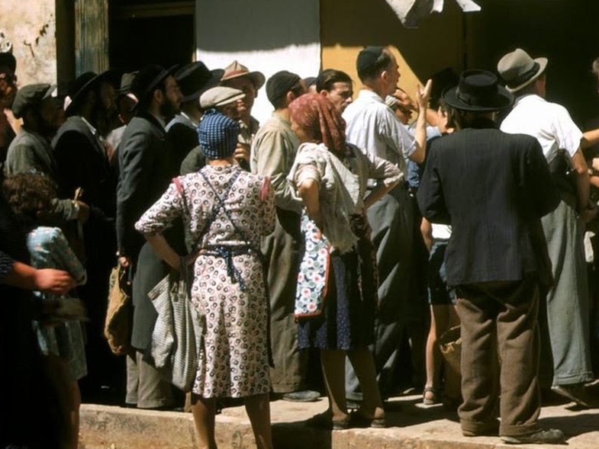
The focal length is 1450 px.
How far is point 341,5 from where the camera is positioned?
9993mm

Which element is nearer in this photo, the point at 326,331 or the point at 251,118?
the point at 326,331

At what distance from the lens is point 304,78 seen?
9808 mm

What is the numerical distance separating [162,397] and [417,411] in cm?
146

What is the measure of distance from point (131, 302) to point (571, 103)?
3.91 m

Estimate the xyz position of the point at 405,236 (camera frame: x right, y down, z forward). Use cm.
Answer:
(60, 7, 823)

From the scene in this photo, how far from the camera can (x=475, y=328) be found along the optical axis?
23.8 feet

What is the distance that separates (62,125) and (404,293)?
2403mm

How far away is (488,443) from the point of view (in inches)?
282

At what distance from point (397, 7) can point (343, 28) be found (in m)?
0.95

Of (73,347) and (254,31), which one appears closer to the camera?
(73,347)

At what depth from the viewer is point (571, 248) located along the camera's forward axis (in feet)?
26.5

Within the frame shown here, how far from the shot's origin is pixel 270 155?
791cm

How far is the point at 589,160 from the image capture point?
30.3 ft

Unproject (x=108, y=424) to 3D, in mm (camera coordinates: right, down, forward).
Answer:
(-1091, 1143, 8312)

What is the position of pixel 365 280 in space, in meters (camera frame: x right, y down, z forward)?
(0.34, 0.29, 7.56)

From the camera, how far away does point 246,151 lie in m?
8.64

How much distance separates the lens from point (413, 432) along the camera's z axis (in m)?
7.50

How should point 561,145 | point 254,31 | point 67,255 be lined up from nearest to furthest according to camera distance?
point 67,255 < point 561,145 < point 254,31

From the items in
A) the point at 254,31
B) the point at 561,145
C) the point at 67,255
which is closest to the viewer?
the point at 67,255

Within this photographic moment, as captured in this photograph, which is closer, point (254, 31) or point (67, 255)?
point (67, 255)

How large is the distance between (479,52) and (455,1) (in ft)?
2.81

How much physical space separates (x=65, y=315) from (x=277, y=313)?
257 centimetres
